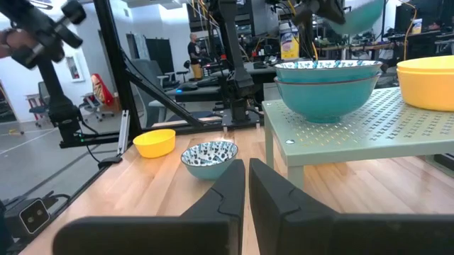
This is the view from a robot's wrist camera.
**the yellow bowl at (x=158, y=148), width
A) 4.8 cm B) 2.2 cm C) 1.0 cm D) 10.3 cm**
D

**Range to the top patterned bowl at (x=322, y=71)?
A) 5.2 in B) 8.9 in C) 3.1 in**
B

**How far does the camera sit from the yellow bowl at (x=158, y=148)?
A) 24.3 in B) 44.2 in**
A

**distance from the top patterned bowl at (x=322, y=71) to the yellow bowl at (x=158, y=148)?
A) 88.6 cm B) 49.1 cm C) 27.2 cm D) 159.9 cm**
B

